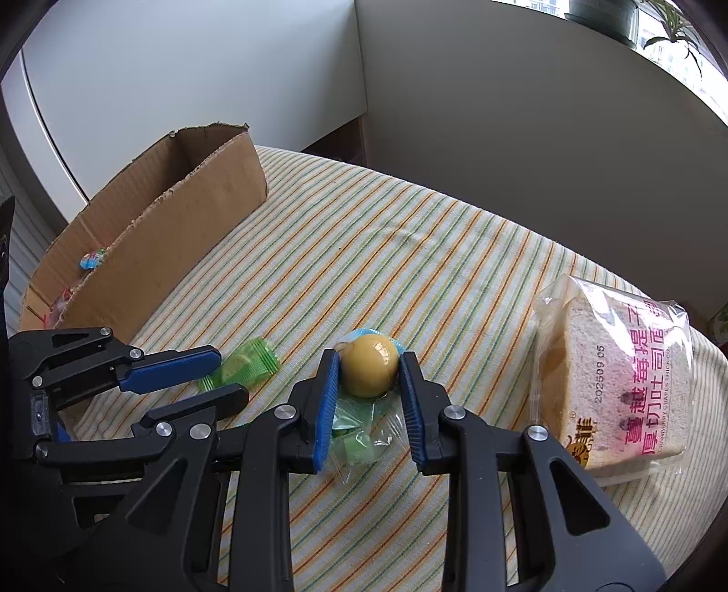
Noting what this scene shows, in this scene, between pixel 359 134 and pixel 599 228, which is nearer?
pixel 599 228

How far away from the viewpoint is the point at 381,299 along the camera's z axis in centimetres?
15.0

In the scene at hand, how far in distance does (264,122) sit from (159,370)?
46.3 cm

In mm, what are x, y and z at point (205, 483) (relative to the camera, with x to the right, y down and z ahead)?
(-40, 49, 49)

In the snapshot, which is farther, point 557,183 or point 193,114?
point 557,183

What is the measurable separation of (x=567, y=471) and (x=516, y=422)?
6.3 cm

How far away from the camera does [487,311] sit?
0.140 metres

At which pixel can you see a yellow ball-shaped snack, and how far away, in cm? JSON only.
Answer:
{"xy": [369, 371], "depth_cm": 11.2}

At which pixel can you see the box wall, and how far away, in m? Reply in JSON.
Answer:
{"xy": [182, 237], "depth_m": 0.156}

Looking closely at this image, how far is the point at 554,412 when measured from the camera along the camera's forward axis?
8.5 centimetres

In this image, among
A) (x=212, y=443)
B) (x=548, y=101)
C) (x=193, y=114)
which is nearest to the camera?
(x=212, y=443)

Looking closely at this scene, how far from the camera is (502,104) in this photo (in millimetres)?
410

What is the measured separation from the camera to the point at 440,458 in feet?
0.213

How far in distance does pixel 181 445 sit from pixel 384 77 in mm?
699

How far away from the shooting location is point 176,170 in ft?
0.819

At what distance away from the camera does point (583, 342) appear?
0.280 feet

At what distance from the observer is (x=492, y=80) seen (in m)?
0.383

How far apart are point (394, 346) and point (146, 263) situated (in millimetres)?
157

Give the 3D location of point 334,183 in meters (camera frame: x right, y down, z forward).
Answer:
(-0.025, -0.083, 0.212)
